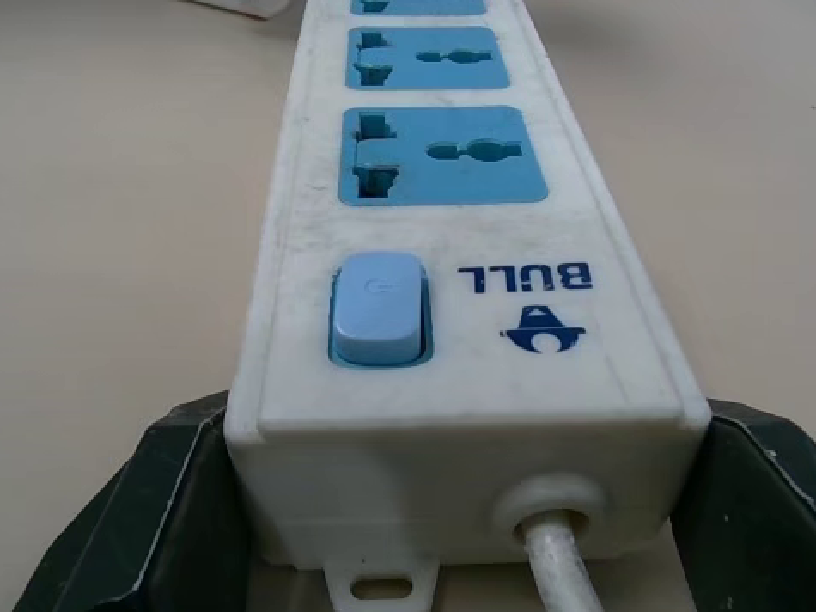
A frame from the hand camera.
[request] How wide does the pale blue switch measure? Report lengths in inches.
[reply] About 0.4 inches.
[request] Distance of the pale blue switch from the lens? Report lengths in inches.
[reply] I'd estimate 3.4 inches.
